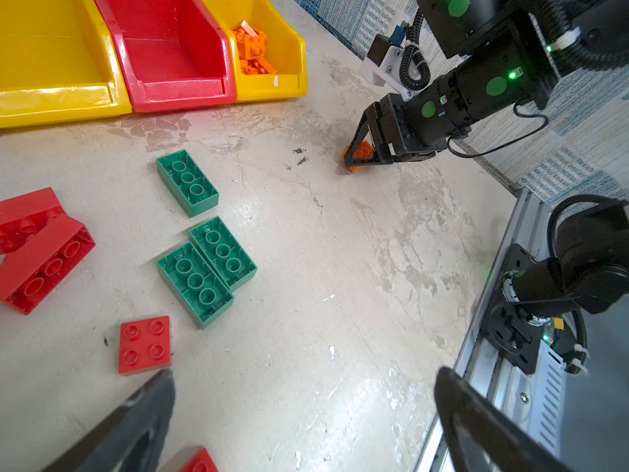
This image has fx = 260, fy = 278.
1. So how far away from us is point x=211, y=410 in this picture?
20.1cm
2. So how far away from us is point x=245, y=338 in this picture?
23.4cm
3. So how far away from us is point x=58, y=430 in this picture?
16.6cm
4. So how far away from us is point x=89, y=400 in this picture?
17.8cm
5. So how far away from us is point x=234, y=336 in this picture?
23.1cm
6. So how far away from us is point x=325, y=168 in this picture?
37.9cm
